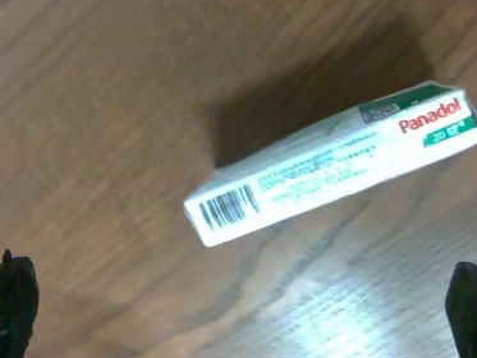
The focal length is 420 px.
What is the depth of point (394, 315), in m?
0.222
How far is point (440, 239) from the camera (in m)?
0.210
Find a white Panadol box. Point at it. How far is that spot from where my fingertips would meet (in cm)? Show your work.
Where the fingertips would meet: at (240, 293), depth ≈ 9.5 cm
White Panadol box: at (417, 125), depth ≈ 15.4 cm
Ahead = object depth - fingertip depth = 15.4 - 9.5 = 5.9 cm
Right of the fingertips ≈ 6.6 cm
Down from the fingertips ≈ -4.1 cm
Straight-line distance = √(ahead² + right² + down²) = √(5.9² + 6.6² + (-4.1)²) = 9.8 cm
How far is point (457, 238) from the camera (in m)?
0.209
